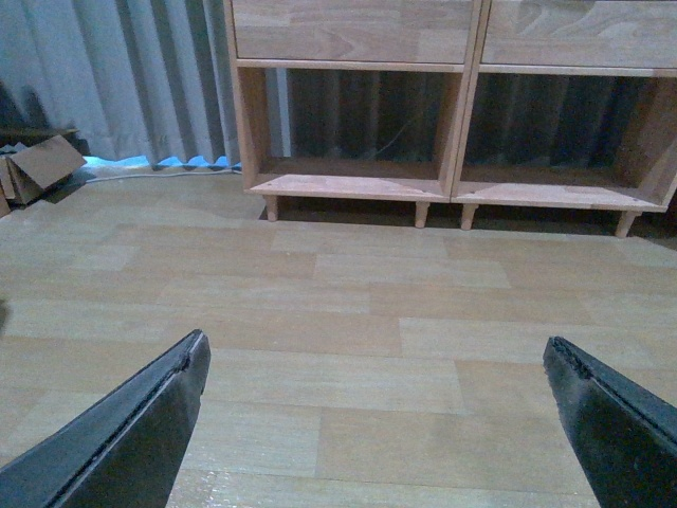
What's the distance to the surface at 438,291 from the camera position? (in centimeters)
101 centimeters
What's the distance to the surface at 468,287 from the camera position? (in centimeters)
102 centimeters
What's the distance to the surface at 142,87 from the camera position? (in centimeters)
156 centimeters
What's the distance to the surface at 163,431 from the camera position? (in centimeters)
8 centimeters
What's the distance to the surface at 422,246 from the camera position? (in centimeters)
119 centimeters
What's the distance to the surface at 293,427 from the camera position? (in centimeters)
69 centimeters
